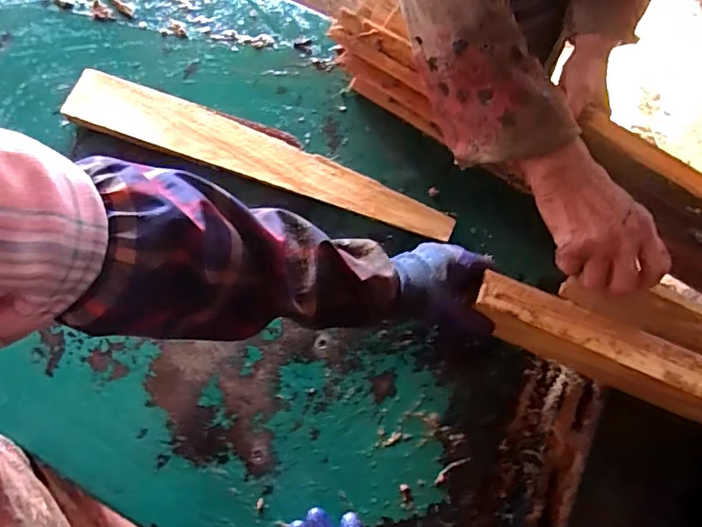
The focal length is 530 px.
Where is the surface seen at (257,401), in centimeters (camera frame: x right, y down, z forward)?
(-9.7, 14.3, 54.5)

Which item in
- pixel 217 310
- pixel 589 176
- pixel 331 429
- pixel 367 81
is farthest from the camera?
pixel 367 81

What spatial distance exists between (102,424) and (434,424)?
1.109ft

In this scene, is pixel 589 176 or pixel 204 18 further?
pixel 204 18

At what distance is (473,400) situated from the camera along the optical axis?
553 mm

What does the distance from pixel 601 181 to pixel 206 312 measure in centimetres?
35.6

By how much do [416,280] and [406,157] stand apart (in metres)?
0.232

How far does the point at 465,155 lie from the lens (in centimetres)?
53.0

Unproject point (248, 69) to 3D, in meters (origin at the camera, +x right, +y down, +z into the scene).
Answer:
(-0.138, -0.262, 0.712)

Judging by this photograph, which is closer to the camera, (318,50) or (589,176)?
(589,176)

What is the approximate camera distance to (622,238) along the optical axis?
0.455 metres

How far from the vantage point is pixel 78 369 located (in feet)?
1.812

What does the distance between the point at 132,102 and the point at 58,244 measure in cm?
46.3

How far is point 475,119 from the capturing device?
49.9 cm

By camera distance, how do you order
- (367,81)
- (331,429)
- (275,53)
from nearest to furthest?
(331,429) → (367,81) → (275,53)

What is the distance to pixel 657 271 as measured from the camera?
18.42 inches

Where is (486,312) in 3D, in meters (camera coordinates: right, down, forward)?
(0.129, 0.047, 0.500)

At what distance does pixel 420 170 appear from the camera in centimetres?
66.5

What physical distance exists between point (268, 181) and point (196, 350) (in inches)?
8.33

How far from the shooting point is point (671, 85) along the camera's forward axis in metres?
1.759

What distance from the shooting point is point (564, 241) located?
475mm

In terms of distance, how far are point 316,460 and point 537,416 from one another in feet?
0.772

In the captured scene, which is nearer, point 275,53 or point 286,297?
point 286,297
